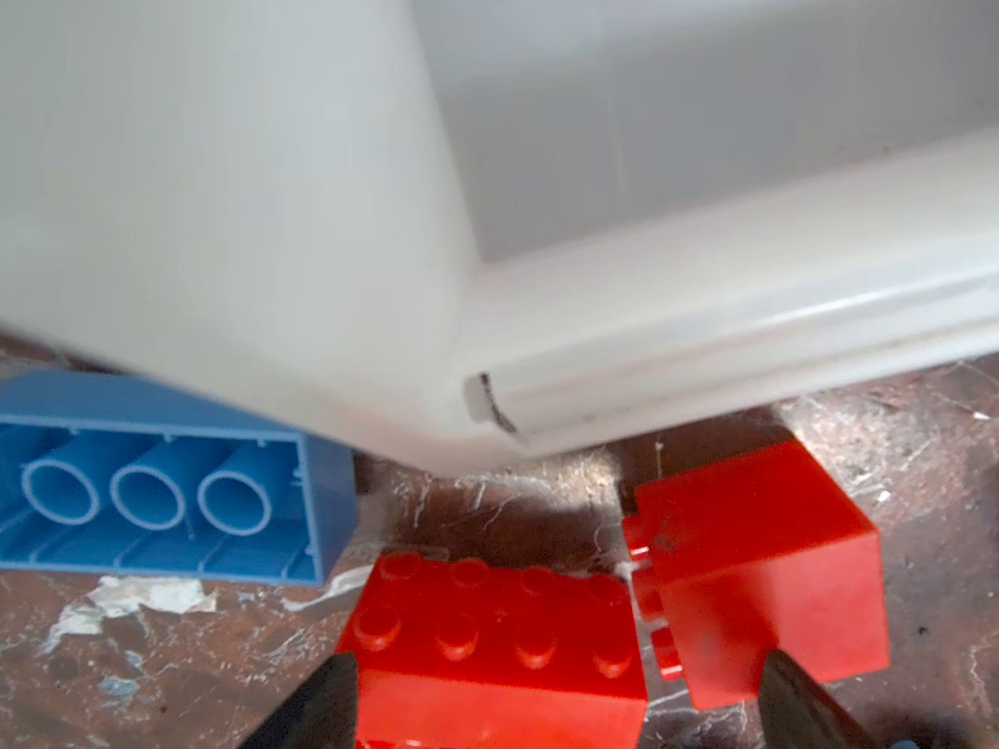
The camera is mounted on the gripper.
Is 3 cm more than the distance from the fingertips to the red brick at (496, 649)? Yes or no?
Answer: yes
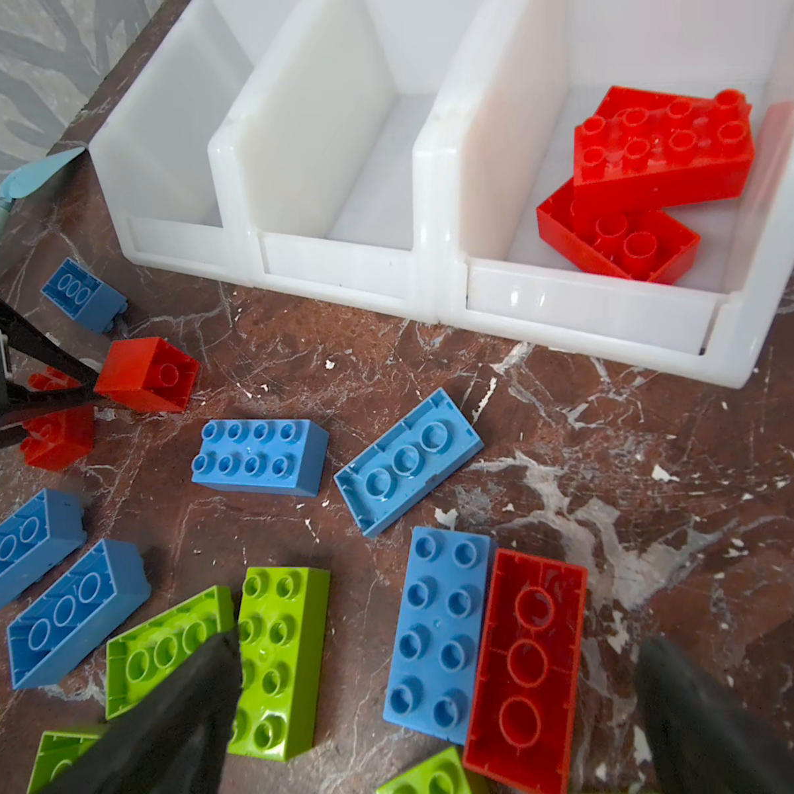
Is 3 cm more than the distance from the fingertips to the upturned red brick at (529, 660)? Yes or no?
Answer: no
